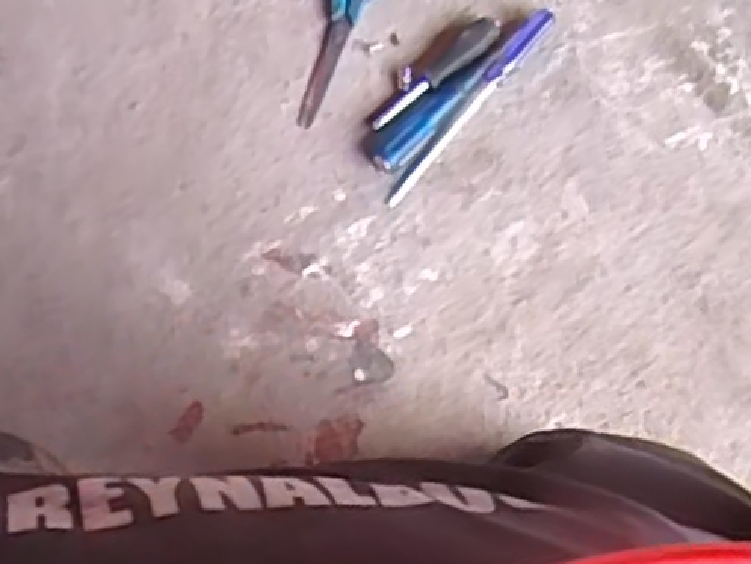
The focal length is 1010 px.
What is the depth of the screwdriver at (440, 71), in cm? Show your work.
Edge pixels: (375, 130), (496, 20)
Physical span across the view ≈ 15.3 cm
Span in the image = √((496 - 375)² + (130 - 20)²) = 164 px
Distance from the camera = focal length × physical span / span in the image = 1010 × 15.3 / 164 = 94.2 cm
